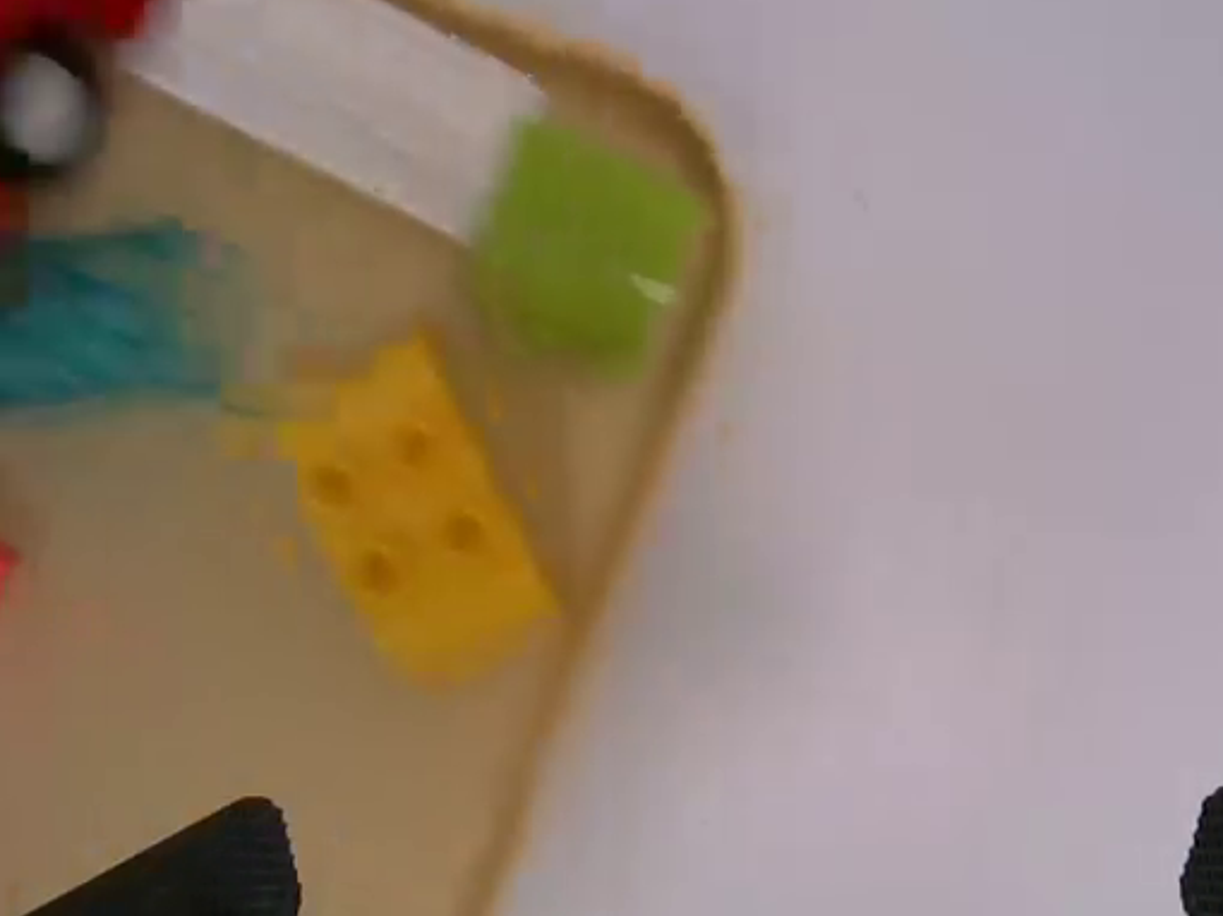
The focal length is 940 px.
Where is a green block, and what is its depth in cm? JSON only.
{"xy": [583, 245], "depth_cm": 15.9}
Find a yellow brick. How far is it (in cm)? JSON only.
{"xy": [425, 509], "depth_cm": 16.3}
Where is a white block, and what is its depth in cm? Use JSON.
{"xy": [324, 70], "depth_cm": 16.5}
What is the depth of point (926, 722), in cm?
20.0
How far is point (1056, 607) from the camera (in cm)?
20.2
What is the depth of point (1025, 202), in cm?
19.6
